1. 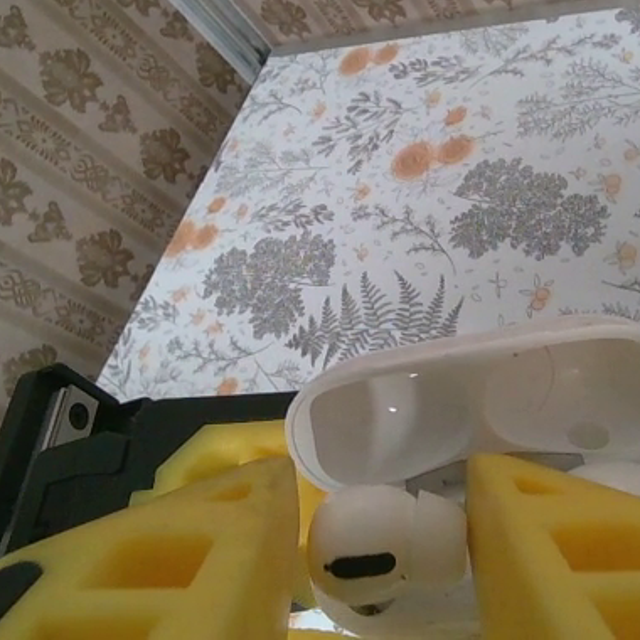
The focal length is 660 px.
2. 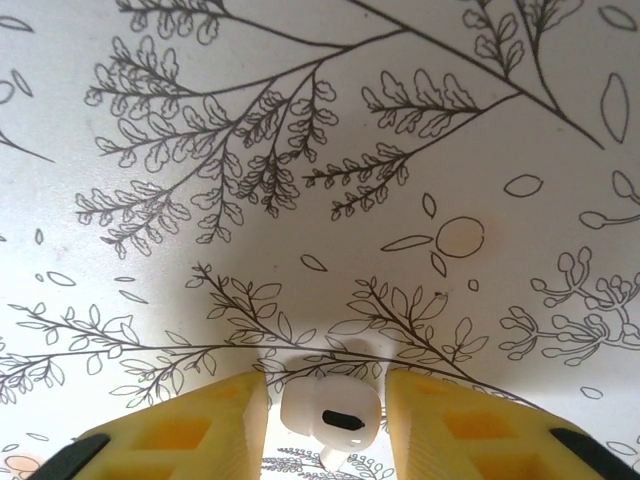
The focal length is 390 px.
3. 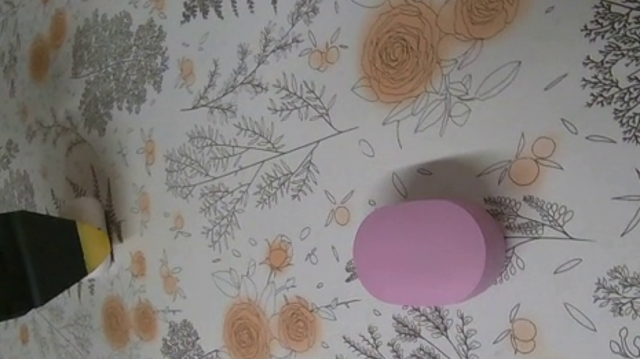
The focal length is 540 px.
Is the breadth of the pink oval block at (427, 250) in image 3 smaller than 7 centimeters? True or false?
True
